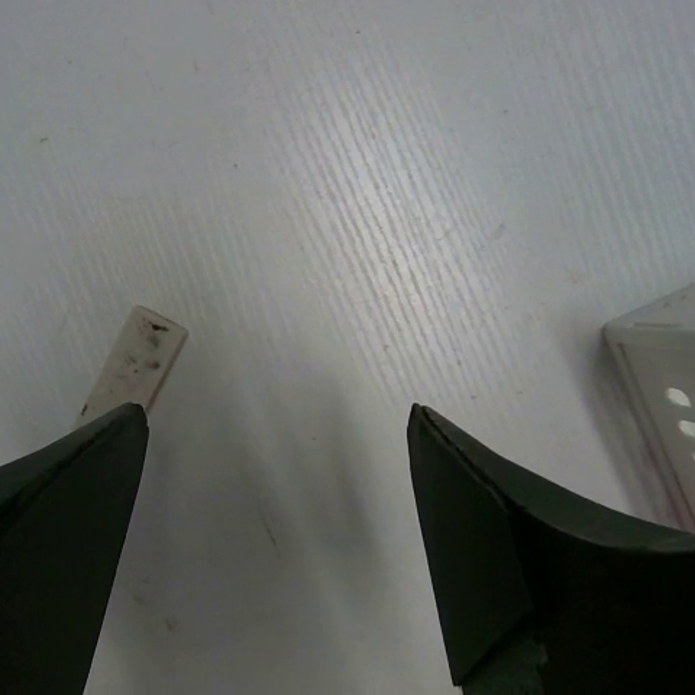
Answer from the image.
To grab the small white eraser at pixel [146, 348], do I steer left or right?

Looks like left.

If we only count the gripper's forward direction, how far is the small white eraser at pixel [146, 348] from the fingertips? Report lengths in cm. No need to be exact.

Roughly 5 cm ahead of the tips.

